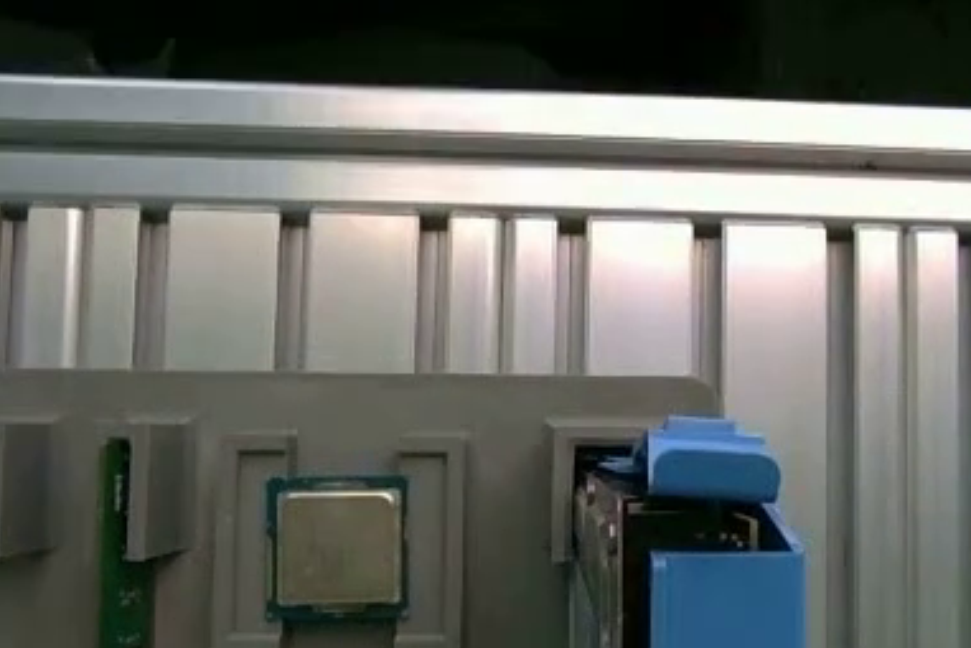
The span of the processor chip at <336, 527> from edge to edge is 33mm.
